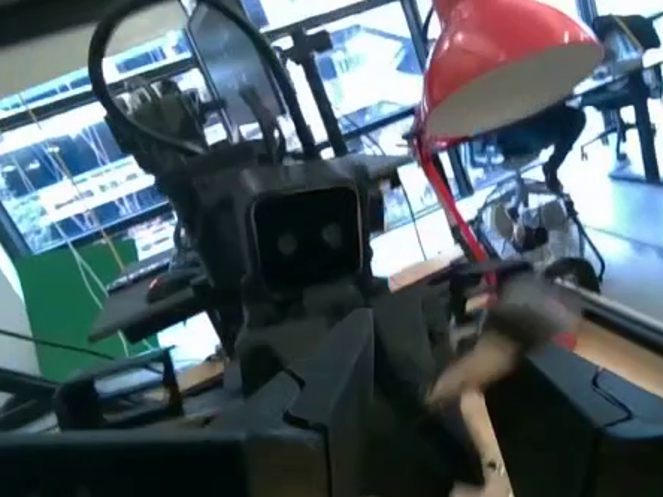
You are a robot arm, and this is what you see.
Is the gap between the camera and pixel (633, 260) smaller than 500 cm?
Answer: Yes
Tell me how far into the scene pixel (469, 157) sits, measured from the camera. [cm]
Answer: 341 cm
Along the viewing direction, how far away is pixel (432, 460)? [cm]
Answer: 11 cm
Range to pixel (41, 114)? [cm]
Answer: 304 cm
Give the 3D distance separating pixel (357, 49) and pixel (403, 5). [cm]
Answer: 46 cm
